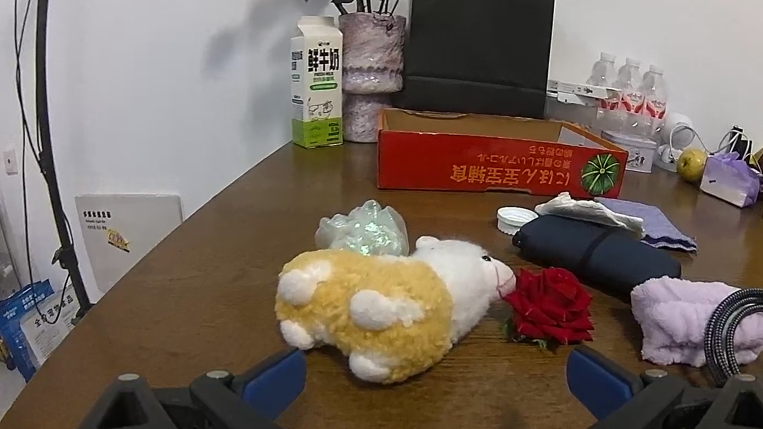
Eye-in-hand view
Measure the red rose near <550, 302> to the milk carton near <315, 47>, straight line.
roughly 22.6 inches
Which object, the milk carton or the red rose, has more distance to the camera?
the milk carton
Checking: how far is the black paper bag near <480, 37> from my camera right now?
roughly 25.3 inches
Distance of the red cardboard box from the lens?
roughly 18.1 inches
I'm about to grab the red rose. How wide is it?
roughly 1.9 inches
